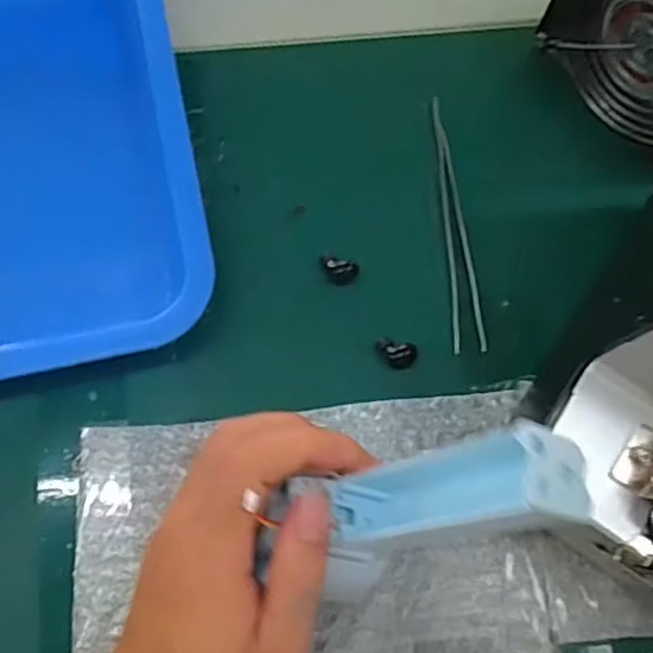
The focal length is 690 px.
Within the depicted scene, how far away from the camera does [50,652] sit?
311mm

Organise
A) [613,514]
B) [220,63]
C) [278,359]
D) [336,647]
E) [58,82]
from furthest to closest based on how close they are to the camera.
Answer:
1. [58,82]
2. [220,63]
3. [278,359]
4. [336,647]
5. [613,514]

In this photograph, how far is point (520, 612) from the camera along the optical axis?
0.323 meters

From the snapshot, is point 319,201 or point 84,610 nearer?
point 84,610

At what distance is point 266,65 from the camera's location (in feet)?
1.345

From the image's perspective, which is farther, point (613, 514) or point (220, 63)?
point (220, 63)

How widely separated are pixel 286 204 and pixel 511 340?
140 millimetres

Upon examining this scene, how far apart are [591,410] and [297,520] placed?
122mm

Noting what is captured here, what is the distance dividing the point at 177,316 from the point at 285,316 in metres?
0.060

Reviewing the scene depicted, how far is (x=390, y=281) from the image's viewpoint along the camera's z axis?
36.1 cm

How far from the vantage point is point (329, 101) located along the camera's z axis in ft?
1.345

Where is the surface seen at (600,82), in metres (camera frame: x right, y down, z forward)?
(0.150, -0.134, 0.376)

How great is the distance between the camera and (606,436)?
0.266 m

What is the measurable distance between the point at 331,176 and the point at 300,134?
0.036 metres

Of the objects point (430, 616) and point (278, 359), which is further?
point (278, 359)

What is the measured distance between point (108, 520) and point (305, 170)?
21.1 centimetres

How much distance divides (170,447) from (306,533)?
0.370 ft

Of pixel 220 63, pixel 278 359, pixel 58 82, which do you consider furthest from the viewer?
pixel 58 82

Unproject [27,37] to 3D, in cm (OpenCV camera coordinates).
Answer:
(-19.0, -18.4, 43.7)

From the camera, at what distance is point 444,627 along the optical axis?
0.318 metres

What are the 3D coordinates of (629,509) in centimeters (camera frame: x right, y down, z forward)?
(11.5, 6.9, 26.0)

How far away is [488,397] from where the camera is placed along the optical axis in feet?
1.146

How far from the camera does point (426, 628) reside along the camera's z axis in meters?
0.317
